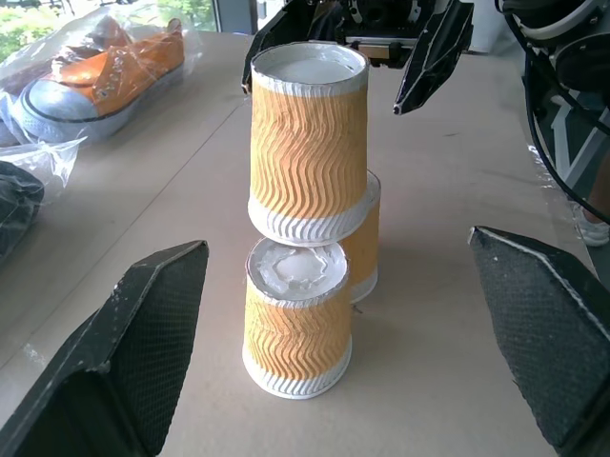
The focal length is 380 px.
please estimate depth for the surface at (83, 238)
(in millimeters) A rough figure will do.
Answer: 316 mm.
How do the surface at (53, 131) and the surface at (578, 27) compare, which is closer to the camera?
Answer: The surface at (578, 27).
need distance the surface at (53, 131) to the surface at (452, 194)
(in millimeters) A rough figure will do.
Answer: 400 mm.
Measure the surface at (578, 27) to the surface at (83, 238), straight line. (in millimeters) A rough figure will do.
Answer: 429 mm.
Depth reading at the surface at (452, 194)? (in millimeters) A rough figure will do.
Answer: 363 mm.
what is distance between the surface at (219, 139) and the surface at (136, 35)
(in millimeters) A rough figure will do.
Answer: 214 mm.
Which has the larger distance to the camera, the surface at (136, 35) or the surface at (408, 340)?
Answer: The surface at (136, 35).
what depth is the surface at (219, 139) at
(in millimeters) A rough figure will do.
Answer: 434 mm.
